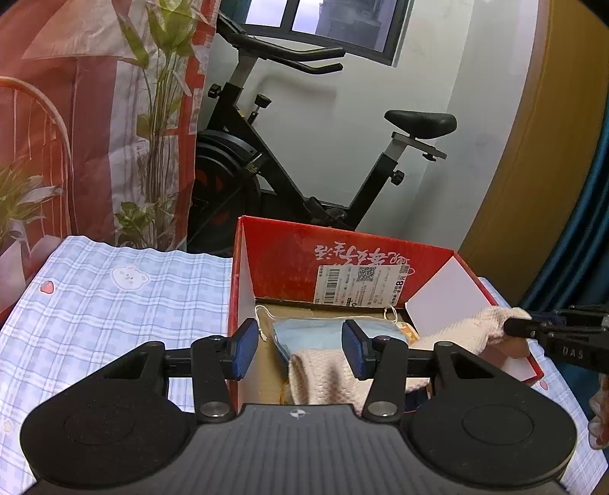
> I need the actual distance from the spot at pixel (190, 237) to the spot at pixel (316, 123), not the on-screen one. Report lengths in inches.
27.7 inches
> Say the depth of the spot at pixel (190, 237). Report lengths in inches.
42.4 inches
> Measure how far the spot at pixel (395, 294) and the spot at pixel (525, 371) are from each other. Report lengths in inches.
8.6 inches
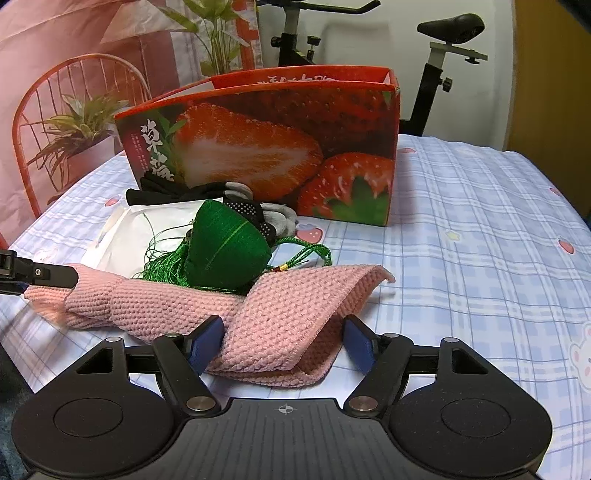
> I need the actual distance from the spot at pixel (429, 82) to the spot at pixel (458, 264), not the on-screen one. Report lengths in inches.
33.7 inches
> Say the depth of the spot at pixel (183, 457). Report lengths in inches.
1.5 inches
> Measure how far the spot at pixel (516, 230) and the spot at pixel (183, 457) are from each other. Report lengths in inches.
12.8 inches
